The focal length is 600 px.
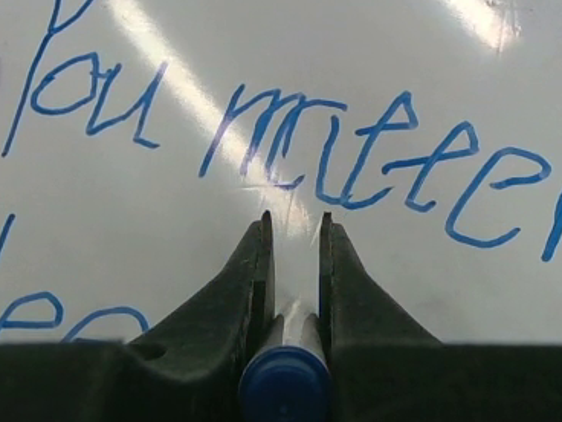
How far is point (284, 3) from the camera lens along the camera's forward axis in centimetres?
21.2

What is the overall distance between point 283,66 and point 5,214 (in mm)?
116

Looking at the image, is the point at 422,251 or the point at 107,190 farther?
the point at 107,190

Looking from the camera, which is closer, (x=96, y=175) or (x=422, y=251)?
(x=422, y=251)

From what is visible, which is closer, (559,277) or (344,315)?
(344,315)

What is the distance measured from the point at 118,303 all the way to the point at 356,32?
12.6 cm

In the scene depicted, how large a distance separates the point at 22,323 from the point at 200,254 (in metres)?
0.07

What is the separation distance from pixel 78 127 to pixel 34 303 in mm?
65

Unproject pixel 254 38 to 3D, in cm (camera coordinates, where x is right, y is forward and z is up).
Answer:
(-1.0, 21.4, 6.2)

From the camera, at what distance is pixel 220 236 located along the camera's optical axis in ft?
0.69

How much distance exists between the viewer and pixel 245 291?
0.10 m

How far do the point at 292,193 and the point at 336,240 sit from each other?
0.254 feet

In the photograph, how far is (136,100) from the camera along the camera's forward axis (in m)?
0.22

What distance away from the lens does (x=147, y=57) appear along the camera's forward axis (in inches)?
8.80

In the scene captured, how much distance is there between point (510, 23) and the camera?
0.20 meters

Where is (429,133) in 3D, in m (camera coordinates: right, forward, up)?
(0.050, 0.198, 0.026)

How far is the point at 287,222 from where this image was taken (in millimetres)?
205

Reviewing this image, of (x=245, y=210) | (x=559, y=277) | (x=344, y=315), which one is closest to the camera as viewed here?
(x=344, y=315)

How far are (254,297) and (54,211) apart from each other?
0.469 ft

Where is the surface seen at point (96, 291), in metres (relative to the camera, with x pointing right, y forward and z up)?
(-0.064, 0.218, -0.028)

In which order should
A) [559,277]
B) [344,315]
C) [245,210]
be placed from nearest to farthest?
[344,315] → [559,277] → [245,210]

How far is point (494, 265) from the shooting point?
0.621ft

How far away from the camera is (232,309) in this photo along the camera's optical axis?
9.4 centimetres
